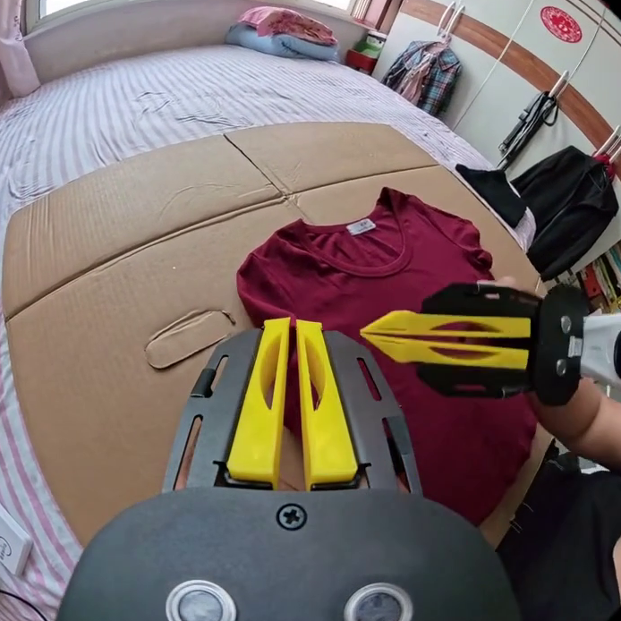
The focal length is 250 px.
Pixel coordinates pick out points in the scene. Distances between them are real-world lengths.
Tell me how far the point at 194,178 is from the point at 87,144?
49.3 cm

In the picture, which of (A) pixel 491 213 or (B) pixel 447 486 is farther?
(A) pixel 491 213

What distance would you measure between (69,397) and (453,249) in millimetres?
885

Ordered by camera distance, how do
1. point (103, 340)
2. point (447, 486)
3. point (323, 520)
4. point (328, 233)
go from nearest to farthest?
point (323, 520) → point (103, 340) → point (447, 486) → point (328, 233)

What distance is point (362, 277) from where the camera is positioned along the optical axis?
479 mm

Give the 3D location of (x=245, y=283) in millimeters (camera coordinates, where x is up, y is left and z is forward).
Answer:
(45, 104, 395)

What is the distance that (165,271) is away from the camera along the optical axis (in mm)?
372

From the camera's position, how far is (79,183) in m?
0.390

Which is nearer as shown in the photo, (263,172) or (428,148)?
(263,172)

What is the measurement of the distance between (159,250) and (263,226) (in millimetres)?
202

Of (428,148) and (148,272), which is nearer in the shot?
(148,272)

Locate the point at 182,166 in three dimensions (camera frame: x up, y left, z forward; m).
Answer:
(0.344, 0.293, 0.490)

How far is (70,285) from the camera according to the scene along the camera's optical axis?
0.993 ft

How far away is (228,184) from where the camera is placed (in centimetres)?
50.0

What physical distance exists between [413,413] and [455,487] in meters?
0.174

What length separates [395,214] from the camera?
60.5 centimetres

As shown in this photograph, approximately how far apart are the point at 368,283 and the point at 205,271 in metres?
0.297

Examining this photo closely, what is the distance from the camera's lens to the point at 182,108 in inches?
26.88

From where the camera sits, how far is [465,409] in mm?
423

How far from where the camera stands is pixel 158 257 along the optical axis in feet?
1.243

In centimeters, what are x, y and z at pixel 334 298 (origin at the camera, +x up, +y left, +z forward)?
(2.1, -4.2, 44.1)

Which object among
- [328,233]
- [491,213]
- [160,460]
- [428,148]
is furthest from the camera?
[428,148]

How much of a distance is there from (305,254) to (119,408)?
0.388 m
